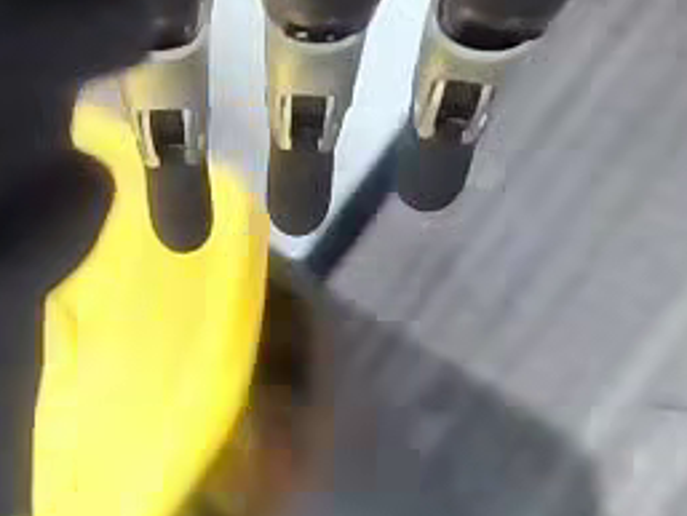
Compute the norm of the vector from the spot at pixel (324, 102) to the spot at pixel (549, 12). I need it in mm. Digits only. 52
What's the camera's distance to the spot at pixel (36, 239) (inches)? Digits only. 2.1
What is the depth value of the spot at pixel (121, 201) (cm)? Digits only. 27.6
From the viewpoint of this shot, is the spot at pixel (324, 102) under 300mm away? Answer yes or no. Yes.
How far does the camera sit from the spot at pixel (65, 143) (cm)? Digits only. 5.5
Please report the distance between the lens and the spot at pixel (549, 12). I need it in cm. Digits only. 12.5
